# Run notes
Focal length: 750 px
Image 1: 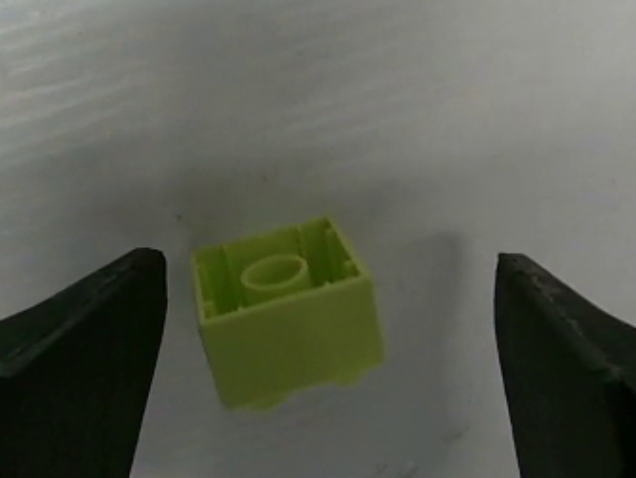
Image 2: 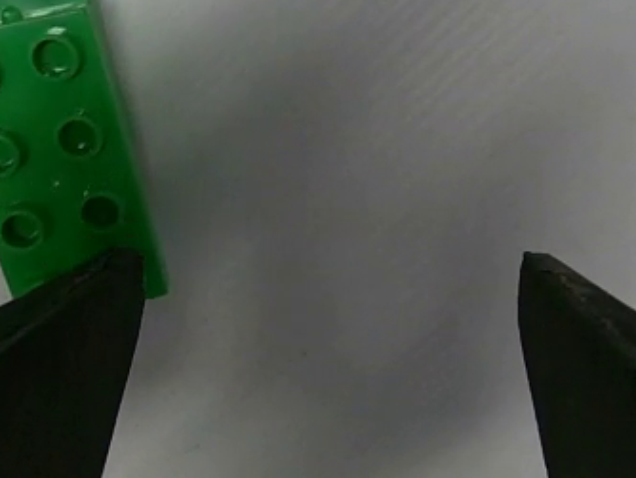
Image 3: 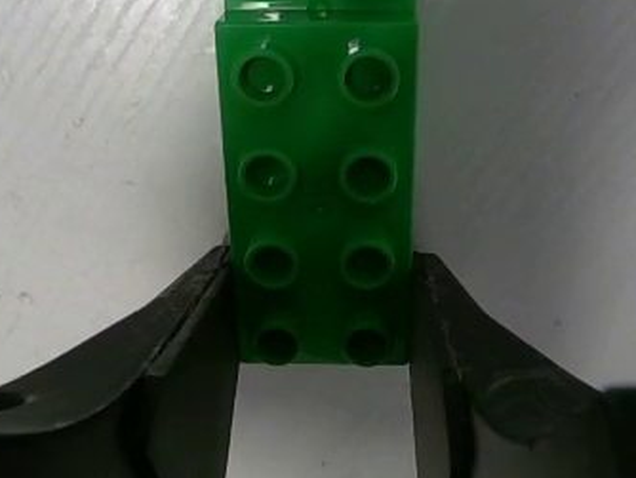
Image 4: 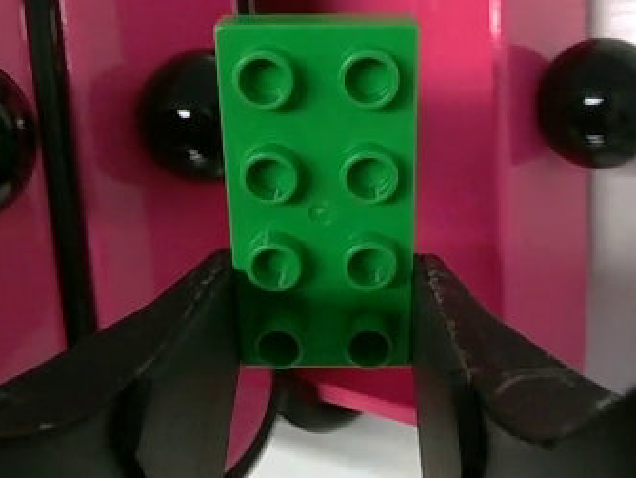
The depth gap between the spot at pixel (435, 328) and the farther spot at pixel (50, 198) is 5 cm.
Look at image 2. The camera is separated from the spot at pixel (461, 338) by 21 cm.
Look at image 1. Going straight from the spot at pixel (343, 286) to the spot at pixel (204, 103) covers 5 cm.
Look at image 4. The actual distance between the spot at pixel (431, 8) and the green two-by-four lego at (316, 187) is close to 11 cm.
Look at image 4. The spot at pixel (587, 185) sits 20 cm from the camera.
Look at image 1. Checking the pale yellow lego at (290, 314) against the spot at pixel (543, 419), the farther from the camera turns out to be the pale yellow lego at (290, 314).
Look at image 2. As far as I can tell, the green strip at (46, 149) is 15 cm from the camera.
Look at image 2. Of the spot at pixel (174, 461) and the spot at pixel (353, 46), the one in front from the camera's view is the spot at pixel (353, 46).
